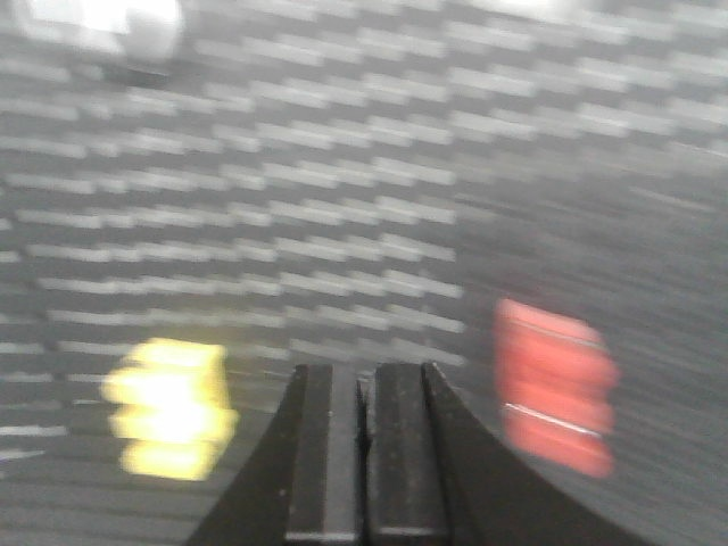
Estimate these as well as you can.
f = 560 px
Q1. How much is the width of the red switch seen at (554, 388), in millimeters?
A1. Around 47 millimeters.

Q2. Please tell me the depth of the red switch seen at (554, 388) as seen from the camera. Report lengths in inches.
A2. Around 9.1 inches.

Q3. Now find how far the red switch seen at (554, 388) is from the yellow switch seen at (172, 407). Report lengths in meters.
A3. Around 0.158 meters.

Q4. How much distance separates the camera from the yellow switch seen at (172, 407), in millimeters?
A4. Around 238 millimeters.

